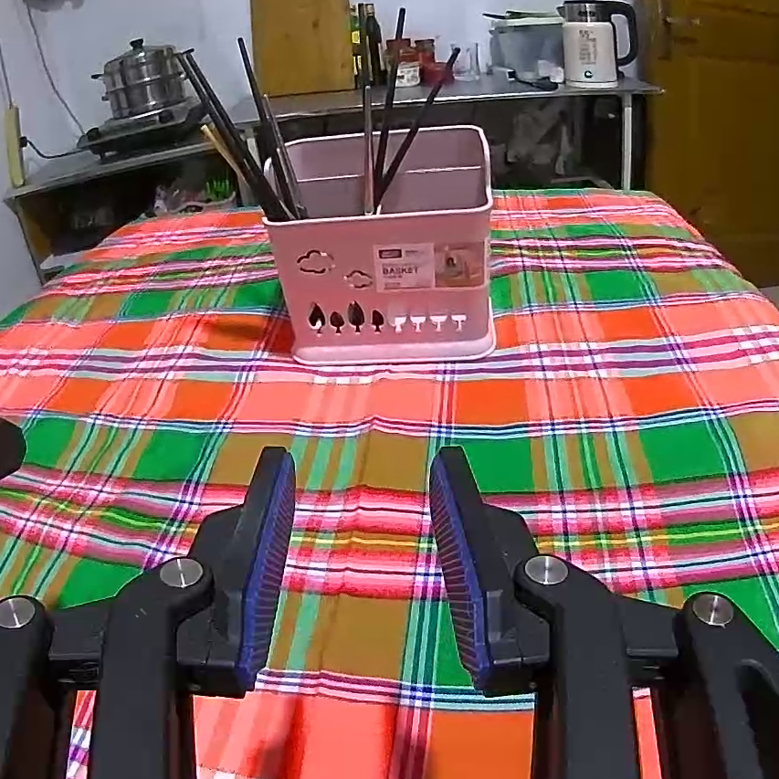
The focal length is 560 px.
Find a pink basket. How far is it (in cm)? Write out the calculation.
Pixel: (394, 286)
Endpoints: (274, 254), (489, 240)
Apparent span = √((489 - 274)² + (254 - 240)²) = 215 px
True span ≈ 14.1 cm
Distance = focal length × true span / apparent span = 560 × 14.1 / 215 = 36.7 cm
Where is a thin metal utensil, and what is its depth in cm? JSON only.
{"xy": [288, 183], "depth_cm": 39.0}
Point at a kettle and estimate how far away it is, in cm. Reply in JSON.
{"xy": [592, 51], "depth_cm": 123.9}
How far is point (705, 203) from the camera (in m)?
1.525
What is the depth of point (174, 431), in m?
0.358
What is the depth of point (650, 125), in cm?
142.0
